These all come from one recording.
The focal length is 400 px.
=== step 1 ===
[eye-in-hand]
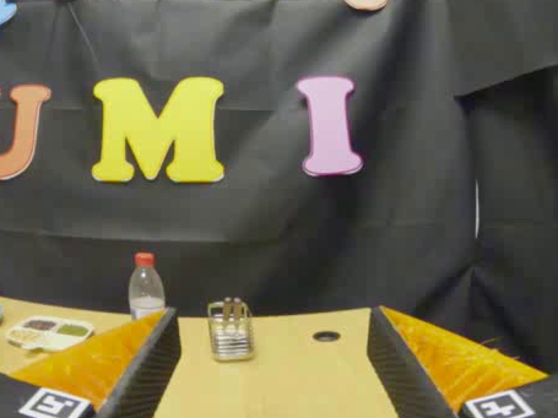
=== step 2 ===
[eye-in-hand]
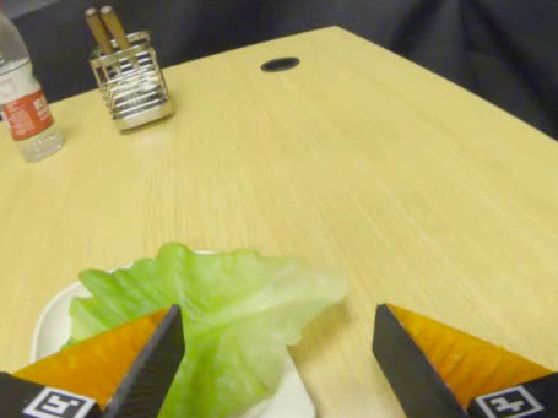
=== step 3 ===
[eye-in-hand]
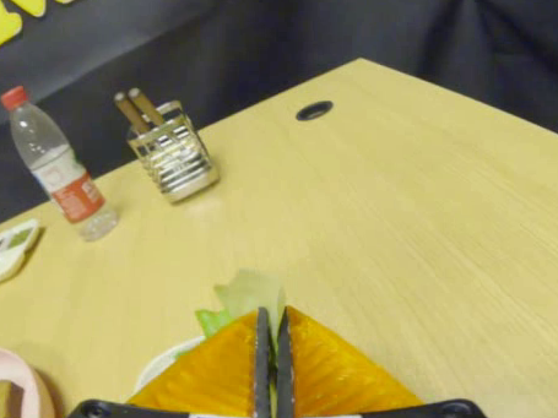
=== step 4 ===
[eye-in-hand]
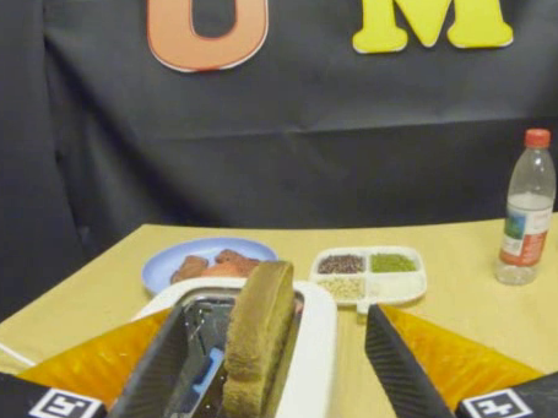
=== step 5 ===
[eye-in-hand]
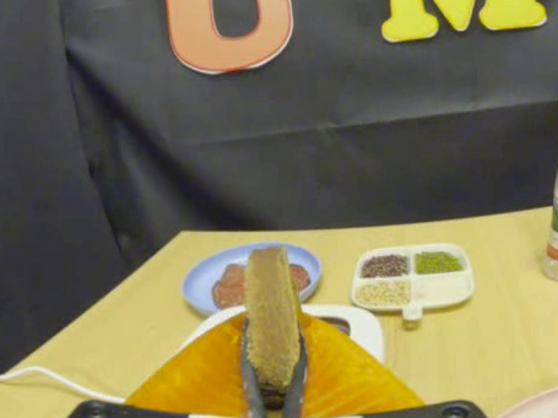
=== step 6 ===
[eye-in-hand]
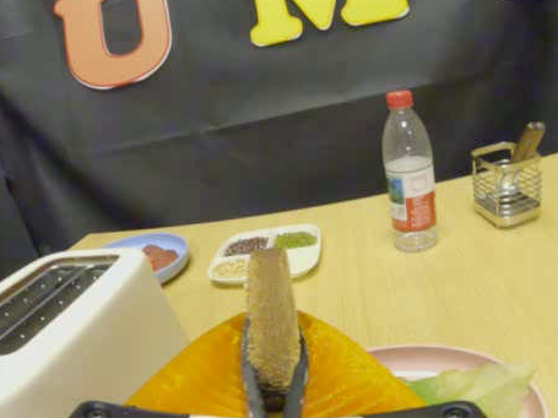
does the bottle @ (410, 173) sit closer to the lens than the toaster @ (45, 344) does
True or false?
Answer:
False
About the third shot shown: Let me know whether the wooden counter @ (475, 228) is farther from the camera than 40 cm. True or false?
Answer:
False
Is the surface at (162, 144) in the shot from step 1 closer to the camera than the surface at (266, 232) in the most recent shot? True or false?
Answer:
False
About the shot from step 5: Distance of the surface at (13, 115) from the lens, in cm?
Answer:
66.3 cm
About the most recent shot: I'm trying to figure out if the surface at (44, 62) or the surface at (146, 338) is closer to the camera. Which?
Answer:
The surface at (146, 338)
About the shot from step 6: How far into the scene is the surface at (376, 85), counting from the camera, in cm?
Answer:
79.0 cm
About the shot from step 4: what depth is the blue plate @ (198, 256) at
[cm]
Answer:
63.6 cm
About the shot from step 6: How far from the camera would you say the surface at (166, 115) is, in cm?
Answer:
83.3 cm
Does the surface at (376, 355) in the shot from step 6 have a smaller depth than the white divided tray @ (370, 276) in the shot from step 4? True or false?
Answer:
True
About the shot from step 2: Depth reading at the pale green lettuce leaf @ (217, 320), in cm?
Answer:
19.2 cm
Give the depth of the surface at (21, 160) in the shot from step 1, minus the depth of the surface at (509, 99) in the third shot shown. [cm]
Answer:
18.2 cm
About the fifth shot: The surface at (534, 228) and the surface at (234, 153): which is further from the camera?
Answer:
The surface at (234, 153)
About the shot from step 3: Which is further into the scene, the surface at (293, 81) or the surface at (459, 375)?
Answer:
The surface at (293, 81)
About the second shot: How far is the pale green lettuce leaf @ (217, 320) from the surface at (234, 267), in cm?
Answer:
3.8 cm
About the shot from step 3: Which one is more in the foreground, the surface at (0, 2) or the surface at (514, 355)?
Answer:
The surface at (514, 355)
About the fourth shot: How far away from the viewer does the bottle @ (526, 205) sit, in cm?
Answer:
42.7 cm
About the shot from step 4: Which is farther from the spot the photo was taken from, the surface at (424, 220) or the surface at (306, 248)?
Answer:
The surface at (424, 220)
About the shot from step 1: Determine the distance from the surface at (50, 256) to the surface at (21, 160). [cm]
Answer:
31.5 cm
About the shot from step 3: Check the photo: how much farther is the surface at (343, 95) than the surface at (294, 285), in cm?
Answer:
28.9 cm
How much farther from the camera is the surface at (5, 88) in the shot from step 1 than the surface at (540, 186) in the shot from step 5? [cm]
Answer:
17.9 cm
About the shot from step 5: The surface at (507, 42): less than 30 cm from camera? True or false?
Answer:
False
